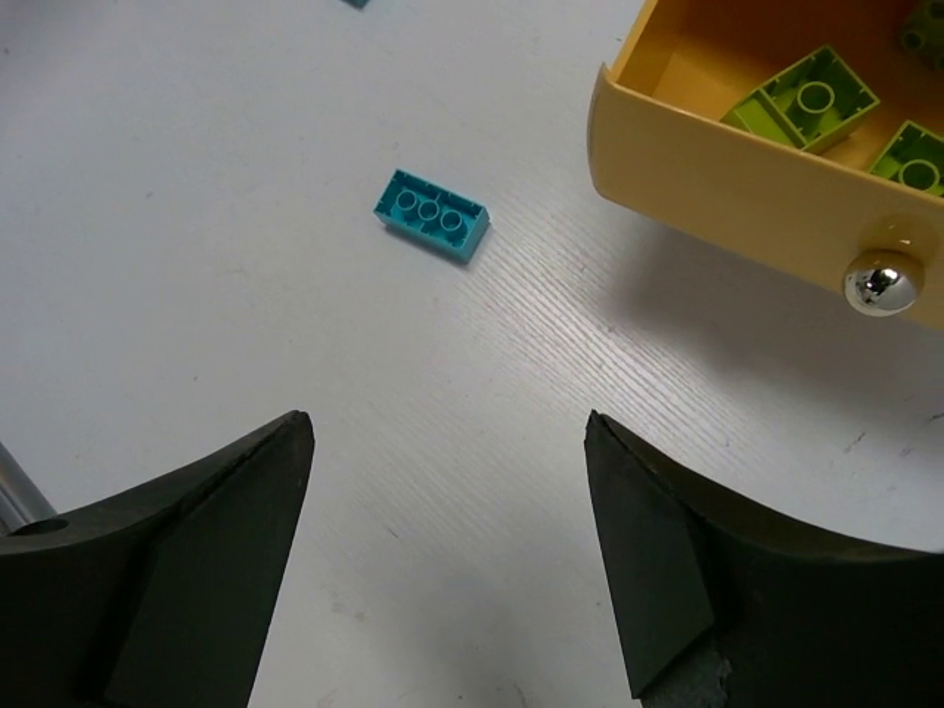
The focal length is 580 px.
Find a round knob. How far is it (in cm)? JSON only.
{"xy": [882, 280], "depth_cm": 18.7}
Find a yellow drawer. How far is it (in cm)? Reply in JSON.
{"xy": [801, 213], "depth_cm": 19.0}
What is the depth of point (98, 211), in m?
0.424
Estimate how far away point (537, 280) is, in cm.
35.3
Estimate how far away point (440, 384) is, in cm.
35.5
